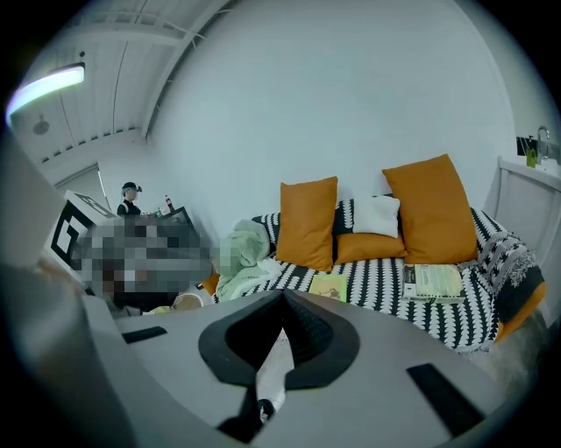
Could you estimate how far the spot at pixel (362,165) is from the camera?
About 62.2 cm.
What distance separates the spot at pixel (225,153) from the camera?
About 100.6 cm.
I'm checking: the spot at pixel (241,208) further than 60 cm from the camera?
Yes.
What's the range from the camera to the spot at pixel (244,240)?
About 89.2 cm.
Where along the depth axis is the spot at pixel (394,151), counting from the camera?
About 50.9 cm.
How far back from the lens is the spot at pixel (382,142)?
About 51.6 cm.
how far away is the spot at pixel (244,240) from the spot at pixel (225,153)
About 77.7 cm.
